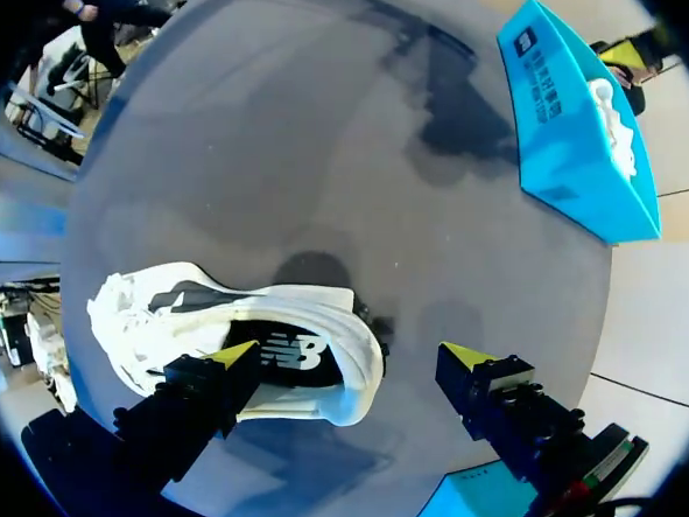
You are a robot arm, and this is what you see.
the surface at (274,384) distance from lens: 0.169 m
the surface at (461,385) or the surface at (519,138) nearer camera: the surface at (461,385)
depth reading for the surface at (352,327): 0.147 m
spatial distance the surface at (519,138) to the surface at (292,189): 0.303 m
estimated 3D distance, the surface at (274,384) to the surface at (406,360): 0.129 m
distance from camera to the surface at (285,336): 0.177 m
the surface at (406,360) range from camera: 0.225 m
depth to the surface at (292,189): 0.219 m
